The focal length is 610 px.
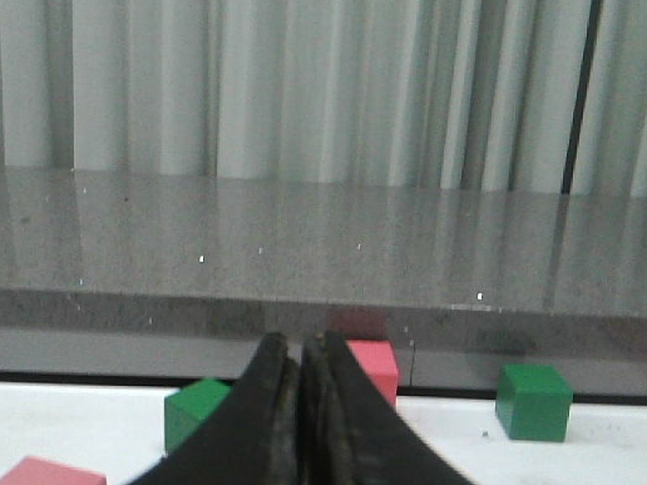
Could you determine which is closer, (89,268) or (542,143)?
(89,268)

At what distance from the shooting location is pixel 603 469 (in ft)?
1.68

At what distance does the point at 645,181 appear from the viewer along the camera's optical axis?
3.921 ft

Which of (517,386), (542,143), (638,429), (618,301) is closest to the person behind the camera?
(517,386)

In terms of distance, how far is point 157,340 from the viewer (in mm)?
590

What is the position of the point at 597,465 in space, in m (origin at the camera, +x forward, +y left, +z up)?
(0.517, -0.225, -0.184)

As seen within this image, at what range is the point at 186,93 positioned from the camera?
1145 millimetres

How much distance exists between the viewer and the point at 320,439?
0.10m

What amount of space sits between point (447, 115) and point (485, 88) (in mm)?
90

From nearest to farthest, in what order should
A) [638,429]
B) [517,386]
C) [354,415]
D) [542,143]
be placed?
[354,415] → [517,386] → [638,429] → [542,143]

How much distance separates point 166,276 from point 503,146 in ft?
2.58

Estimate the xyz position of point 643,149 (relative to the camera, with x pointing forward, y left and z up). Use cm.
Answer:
(118.0, -60.2, 17.5)

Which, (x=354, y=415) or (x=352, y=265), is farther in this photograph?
(x=352, y=265)

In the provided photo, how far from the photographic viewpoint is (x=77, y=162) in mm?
1146

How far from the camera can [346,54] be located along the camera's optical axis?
1.13m

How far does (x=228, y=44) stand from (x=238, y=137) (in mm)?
167

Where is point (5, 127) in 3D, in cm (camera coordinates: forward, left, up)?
(111.7, 58.1, 21.1)

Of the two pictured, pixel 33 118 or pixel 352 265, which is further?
pixel 33 118

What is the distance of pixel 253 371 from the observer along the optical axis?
0.346 feet

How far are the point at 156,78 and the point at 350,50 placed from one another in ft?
1.18

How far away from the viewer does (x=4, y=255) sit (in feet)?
2.15

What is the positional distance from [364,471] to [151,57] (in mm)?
1154

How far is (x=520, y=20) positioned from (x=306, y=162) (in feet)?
1.52
